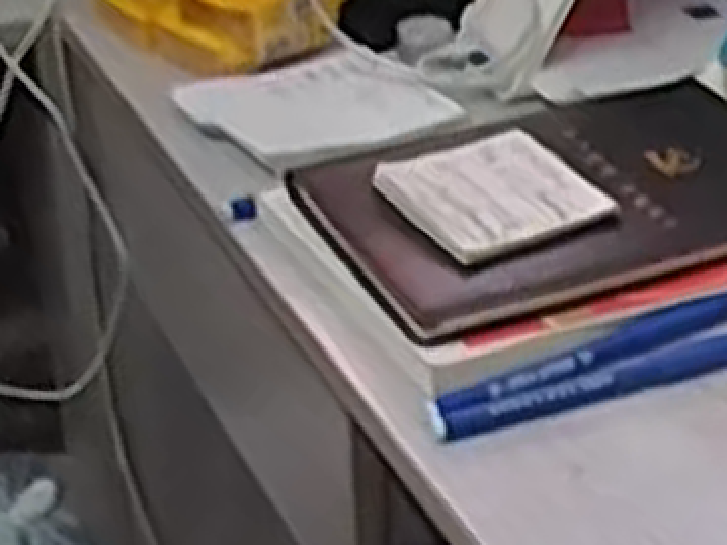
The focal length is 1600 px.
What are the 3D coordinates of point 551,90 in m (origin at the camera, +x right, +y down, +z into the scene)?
(0.097, -0.094, 0.818)

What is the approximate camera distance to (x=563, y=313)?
63.4cm

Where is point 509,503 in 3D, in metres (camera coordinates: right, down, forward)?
(0.051, 0.081, 0.562)

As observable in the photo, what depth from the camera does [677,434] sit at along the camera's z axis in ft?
1.927

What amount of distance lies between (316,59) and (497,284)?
0.825 feet

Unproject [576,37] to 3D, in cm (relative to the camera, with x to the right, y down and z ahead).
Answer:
(11.2, -12.4, 83.1)

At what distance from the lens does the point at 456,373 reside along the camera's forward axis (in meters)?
0.607

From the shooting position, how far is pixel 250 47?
0.830 meters

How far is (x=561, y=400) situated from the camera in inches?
23.78

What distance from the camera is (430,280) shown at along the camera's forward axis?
640mm

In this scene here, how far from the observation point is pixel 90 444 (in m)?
1.131

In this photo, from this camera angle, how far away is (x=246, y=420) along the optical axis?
1030mm

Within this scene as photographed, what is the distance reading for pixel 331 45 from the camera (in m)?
0.879
